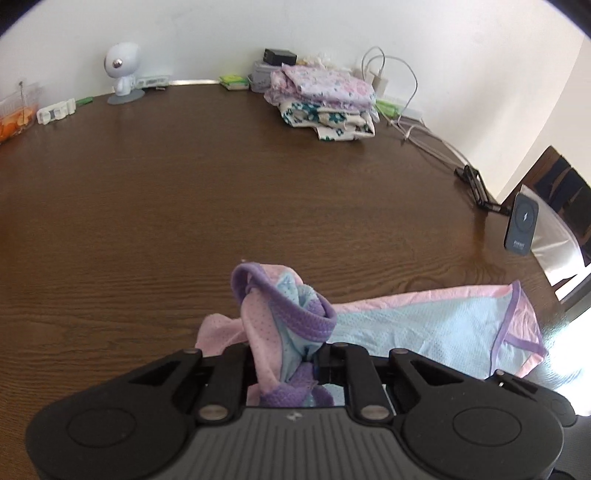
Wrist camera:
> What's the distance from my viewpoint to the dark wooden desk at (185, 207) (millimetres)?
Approximately 253mm.
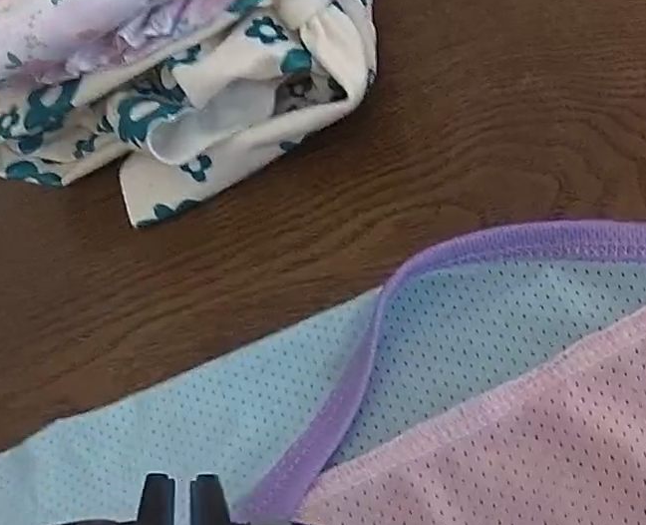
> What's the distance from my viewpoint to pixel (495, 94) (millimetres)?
Approximately 225mm.
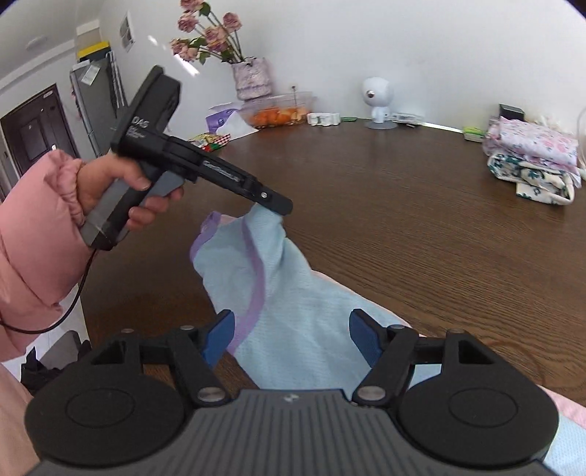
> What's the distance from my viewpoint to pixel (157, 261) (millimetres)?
Approximately 324mm.
